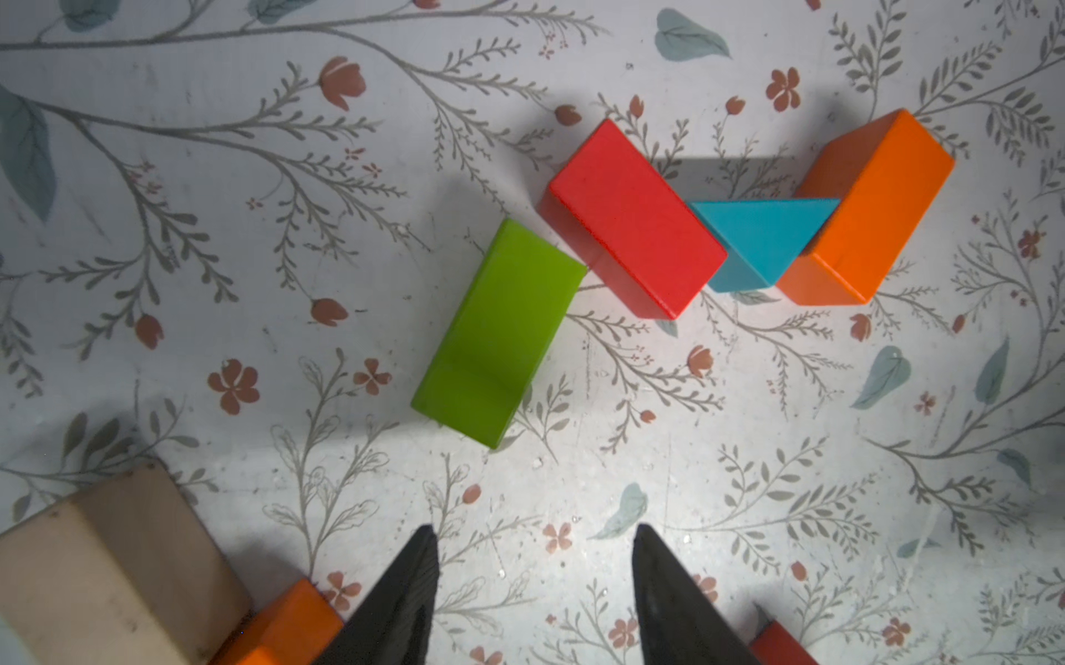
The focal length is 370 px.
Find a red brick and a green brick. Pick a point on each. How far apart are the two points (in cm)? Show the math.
Red brick: at (637, 216), depth ≈ 11.7 cm
Green brick: at (498, 331), depth ≈ 11.2 cm
Difference in the image plane ≈ 5.5 cm
Depth difference = 11.7 - 11.2 = 0.5 cm
Total distance = √(difference in the image plane² + depth difference²) = √(5.5² + 0.5²) = 5.5 cm
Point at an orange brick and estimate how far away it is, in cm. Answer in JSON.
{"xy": [870, 206], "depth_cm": 12.9}
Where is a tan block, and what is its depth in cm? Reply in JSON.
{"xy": [110, 569], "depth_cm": 10.1}
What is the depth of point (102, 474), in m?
0.125
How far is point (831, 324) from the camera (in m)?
0.162
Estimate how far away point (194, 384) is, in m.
0.127
